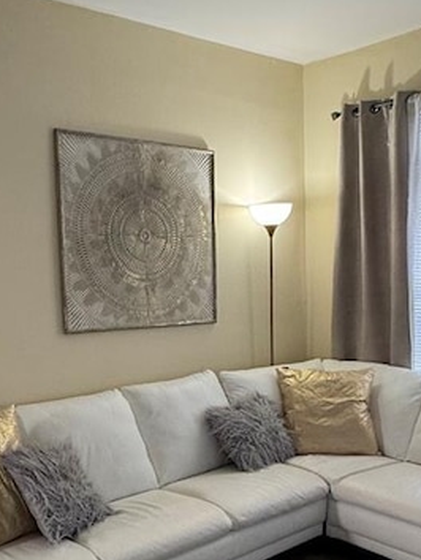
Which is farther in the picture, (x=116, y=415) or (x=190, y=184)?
(x=190, y=184)

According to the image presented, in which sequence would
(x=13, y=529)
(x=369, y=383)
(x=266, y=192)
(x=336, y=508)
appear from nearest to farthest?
(x=13, y=529), (x=336, y=508), (x=369, y=383), (x=266, y=192)

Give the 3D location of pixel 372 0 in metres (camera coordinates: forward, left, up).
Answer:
(3.38, -0.79, 1.33)

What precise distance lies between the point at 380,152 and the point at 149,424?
2.05m

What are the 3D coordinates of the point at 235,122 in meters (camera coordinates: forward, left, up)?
(4.03, -0.15, 0.91)

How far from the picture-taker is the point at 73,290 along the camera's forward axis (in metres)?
3.29

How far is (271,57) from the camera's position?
4232 millimetres

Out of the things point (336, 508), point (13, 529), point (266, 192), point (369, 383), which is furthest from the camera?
point (266, 192)

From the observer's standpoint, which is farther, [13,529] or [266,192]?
[266,192]

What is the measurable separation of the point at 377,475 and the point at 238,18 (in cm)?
241

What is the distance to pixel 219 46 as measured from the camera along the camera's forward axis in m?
3.97

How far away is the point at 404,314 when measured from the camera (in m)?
3.72

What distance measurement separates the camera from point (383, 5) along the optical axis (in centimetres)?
344

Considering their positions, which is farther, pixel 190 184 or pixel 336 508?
pixel 190 184

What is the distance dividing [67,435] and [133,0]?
81.9 inches

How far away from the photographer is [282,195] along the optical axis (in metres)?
4.30

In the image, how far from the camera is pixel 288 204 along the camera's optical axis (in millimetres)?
3936

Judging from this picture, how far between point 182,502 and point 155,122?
2035 mm

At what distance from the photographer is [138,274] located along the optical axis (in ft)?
11.6

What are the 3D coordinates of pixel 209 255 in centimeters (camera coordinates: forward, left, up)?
(386, 0, 12)

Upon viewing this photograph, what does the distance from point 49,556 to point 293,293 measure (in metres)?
2.62

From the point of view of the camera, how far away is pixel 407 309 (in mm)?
3718

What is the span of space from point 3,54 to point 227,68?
4.52 ft
